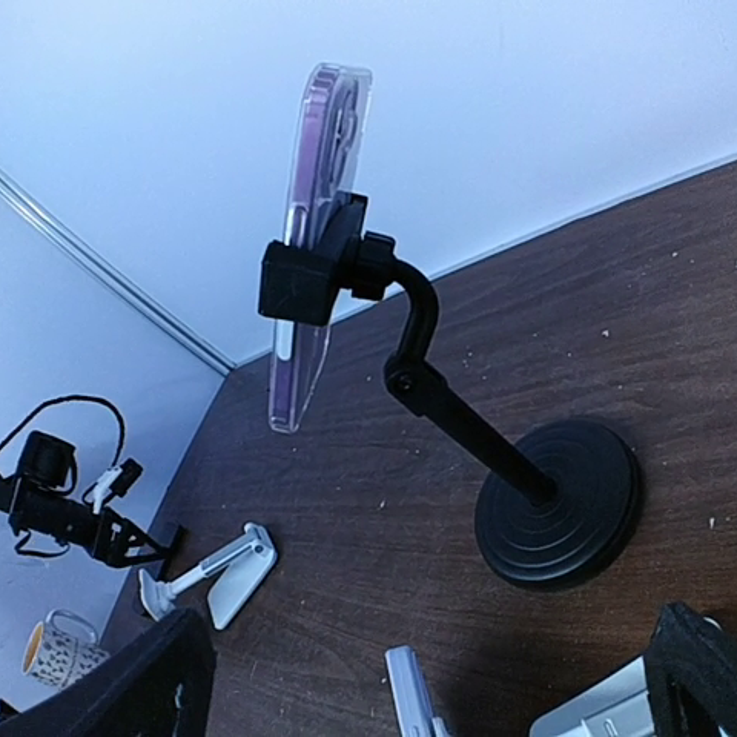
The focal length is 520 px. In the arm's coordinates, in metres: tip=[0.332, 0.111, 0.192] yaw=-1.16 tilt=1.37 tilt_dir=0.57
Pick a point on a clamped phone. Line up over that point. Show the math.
Clamped phone: pixel (315, 161)
Spot straight below the gripper: (678, 726)
Gap right in the image: about 0.008 m, after correcting for the viewing angle (in raw pixels, the point is left of the landing spot)
Gap up in the image: about 0.124 m
Image right, in the arm's axes = (cos(yaw), sin(yaw)) = (cos(-1.16), sin(-1.16)) = (0.399, -0.917)
Image up, in the arm's axes = (-sin(yaw), cos(yaw)) = (0.917, 0.399)
Move = gap right * image right + gap up * image up = 0.008 * (0.399, -0.917) + 0.124 * (0.917, 0.399) = (0.117, 0.042) m
New position = tip + move = (0.332, 0.111) + (0.117, 0.042) = (0.449, 0.153) m
Distance to move = sqrt(0.117^2 + 0.042^2) = 0.124 m
Lined up to begin with (within 0.02 m)? 0.124 >= 0.02, so no
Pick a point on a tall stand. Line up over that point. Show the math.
Tall stand: pixel (551, 507)
Spot straight below the gripper: (678, 726)
Gap right in the image: about -0.035 m
Gap up in the image: about 0.138 m
Image right, in the arm's axes = (cos(yaw), sin(yaw)) = (cos(-1.16), sin(-1.16)) = (0.399, -0.917)
Image up, in the arm's axes = (-sin(yaw), cos(yaw)) = (0.917, 0.399)
Move = gap right * image right + gap up * image up = -0.035 * (0.399, -0.917) + 0.138 * (0.917, 0.399) = (0.113, 0.087) m
New position = tip + move = (0.332, 0.111) + (0.113, 0.087) = (0.445, 0.198) m
Distance to move = sqrt(0.113^2 + 0.087^2) = 0.143 m
Lined up to begin with (within 0.02 m)? 0.143 >= 0.02, so no
